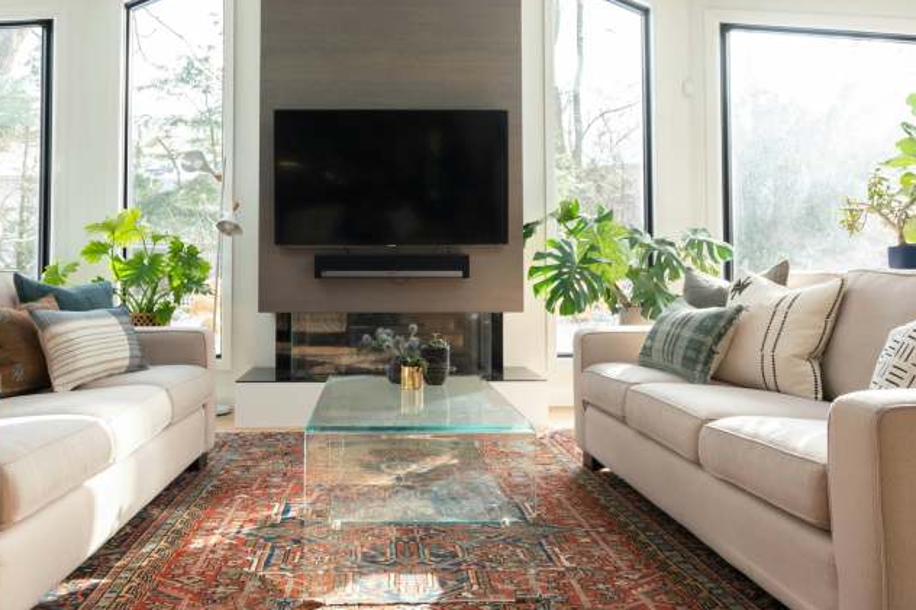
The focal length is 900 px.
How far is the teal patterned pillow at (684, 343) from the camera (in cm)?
322.5
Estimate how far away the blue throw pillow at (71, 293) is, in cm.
346.9
